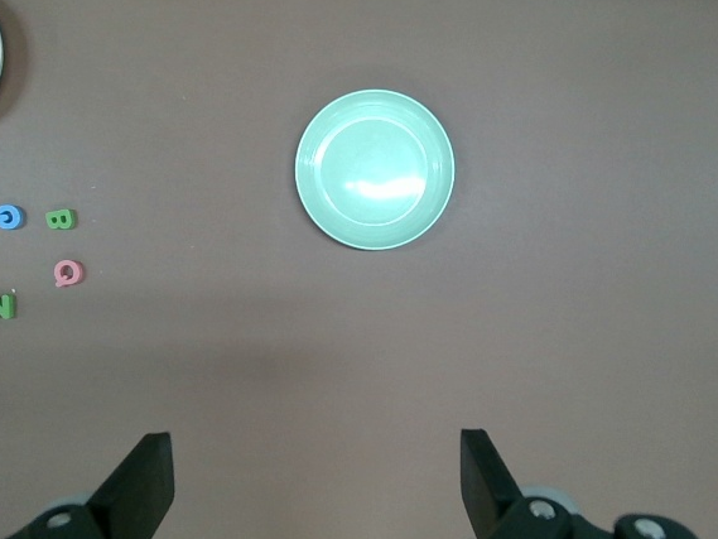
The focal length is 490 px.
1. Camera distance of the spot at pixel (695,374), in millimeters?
Roughly 662 mm from the viewpoint.
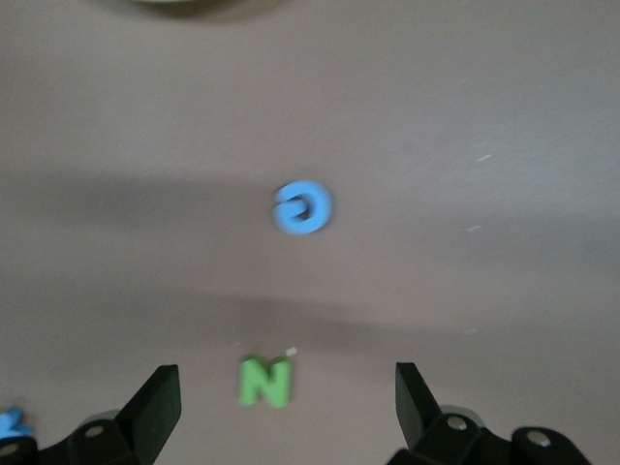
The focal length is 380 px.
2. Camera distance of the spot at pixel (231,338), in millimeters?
Roughly 246 mm from the viewpoint.
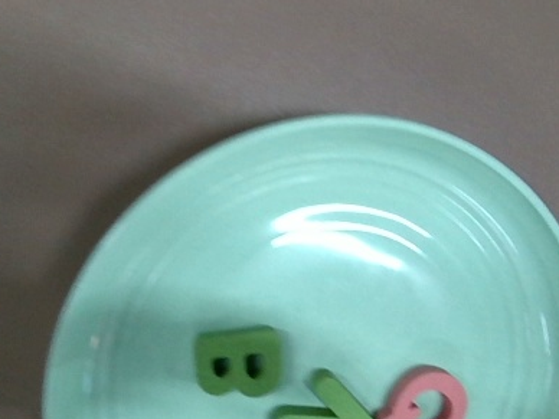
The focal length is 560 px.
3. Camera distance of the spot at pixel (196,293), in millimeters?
Roughly 192 mm from the viewpoint.
